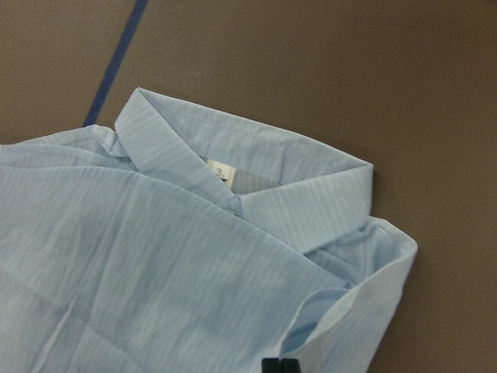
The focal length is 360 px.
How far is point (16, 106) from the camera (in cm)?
32.3
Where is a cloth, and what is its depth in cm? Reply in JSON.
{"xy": [154, 259], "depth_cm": 30.2}
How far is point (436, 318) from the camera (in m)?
0.27
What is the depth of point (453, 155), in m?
0.27
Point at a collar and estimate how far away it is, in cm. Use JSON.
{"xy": [320, 202], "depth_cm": 28.2}
